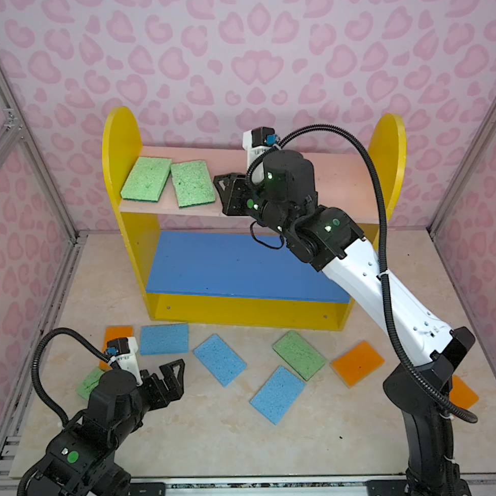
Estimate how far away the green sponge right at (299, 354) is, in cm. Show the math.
True span: about 12.2 cm
Endpoints: (281, 336), (317, 372)
Apparent span = sqrt((317 - 281)^2 + (372 - 336)^2) = 51 px
Focal length: about 380 px
Distance from the camera = focal length * true span / apparent span = 380 * 12.2 / 51 = 90.9 cm
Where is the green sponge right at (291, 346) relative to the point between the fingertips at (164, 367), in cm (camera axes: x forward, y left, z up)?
16.6, -28.8, 0.5
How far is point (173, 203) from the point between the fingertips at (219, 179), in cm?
9.8
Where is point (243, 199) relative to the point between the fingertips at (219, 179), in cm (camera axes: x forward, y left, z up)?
-8.8, -4.3, -5.2
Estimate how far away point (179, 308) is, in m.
1.04
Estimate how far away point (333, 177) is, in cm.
77.0
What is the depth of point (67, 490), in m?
0.51
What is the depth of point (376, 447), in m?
0.82
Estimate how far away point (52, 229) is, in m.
1.17
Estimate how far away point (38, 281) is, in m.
1.09
